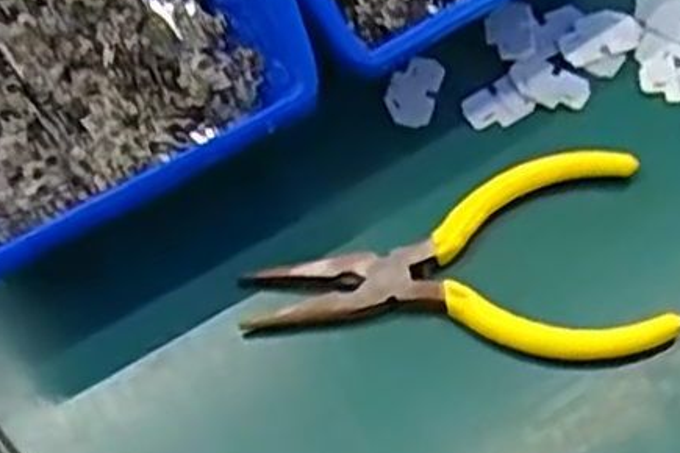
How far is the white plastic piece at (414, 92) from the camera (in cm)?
34.6
